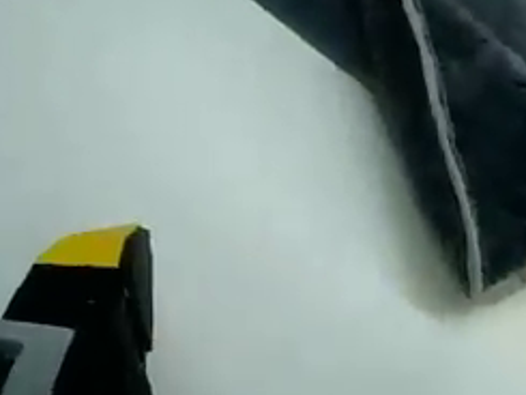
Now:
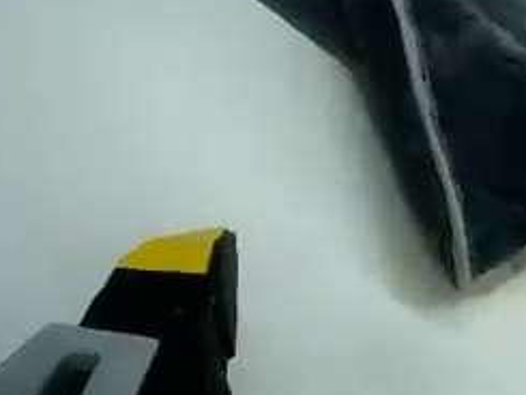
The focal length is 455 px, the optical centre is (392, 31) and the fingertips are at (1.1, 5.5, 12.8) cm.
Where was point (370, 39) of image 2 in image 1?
[386, 54]
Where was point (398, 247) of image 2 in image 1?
[416, 260]
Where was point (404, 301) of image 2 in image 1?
[420, 310]
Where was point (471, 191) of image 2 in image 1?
[485, 207]
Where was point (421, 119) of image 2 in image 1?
[440, 141]
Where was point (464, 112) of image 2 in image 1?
[479, 133]
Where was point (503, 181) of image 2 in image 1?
[514, 198]
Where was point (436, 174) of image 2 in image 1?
[453, 194]
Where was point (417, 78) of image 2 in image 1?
[436, 103]
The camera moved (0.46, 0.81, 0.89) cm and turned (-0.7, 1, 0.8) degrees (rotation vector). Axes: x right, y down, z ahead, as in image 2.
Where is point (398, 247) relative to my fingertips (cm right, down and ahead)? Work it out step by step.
Match in image 1: (416, 260)
Lens distortion: too large to triangulate
Estimated depth ≈ 16.2 cm
Right of the camera ≈ 0.2 cm
Down from the camera ≈ 8.4 cm
Offset = (right, down, depth) - fingertips = (0.2, 8.4, 16.2) - (1.1, 5.5, 12.8) = (-0.9, 2.9, 3.4) cm
Between the fingers? no
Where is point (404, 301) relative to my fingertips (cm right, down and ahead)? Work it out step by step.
Match in image 1: (420, 310)
Lens distortion: too large to triangulate
Estimated depth ≈ 14.8 cm
Right of the camera ≈ 0.5 cm
Down from the camera ≈ 10.1 cm
Offset = (right, down, depth) - fingertips = (0.5, 10.1, 14.8) - (1.1, 5.5, 12.8) = (-0.6, 4.6, 2.0) cm
Between the fingers? no
